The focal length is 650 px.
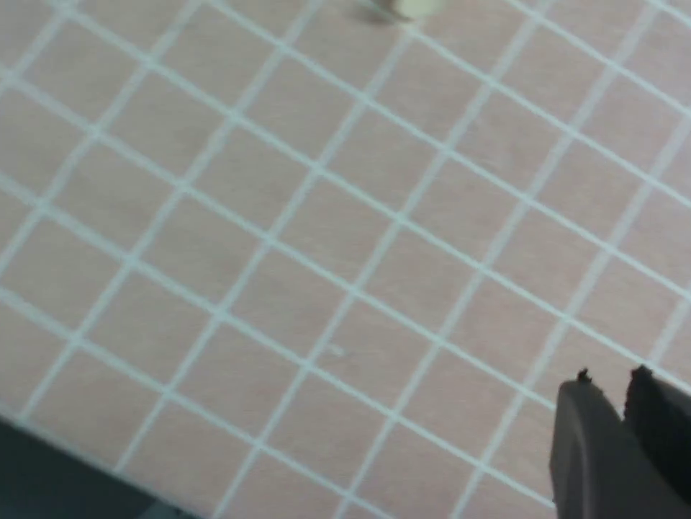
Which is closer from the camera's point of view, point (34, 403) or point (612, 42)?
point (34, 403)

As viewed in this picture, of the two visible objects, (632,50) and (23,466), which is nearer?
(632,50)

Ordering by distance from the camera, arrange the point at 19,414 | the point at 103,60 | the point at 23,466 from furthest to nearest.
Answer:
the point at 23,466 → the point at 103,60 → the point at 19,414

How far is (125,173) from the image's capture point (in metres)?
0.303

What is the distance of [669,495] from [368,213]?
23.6cm

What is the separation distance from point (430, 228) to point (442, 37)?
0.094 m

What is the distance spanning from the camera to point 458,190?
0.313 m

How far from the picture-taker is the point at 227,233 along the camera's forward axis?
11.95 inches

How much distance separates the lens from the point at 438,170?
31.4cm

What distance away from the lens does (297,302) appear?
0.303 metres

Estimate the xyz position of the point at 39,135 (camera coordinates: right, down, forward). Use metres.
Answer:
(-0.140, -0.056, 0.303)

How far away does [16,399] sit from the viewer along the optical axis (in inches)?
11.33

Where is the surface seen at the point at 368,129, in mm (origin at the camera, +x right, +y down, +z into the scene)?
(11, -62, 314)

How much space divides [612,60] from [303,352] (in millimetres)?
209

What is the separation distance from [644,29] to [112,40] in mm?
259

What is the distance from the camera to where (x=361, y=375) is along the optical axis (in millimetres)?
301

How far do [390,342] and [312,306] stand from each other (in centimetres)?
4.0

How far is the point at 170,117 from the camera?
308 mm

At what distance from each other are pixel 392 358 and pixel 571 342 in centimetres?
8.6

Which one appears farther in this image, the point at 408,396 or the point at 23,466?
the point at 23,466

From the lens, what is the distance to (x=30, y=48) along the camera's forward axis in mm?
308

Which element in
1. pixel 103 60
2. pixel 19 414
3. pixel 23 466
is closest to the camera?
pixel 19 414

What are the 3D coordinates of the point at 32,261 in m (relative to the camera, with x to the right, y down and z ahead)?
(-0.140, 0.001, 0.296)
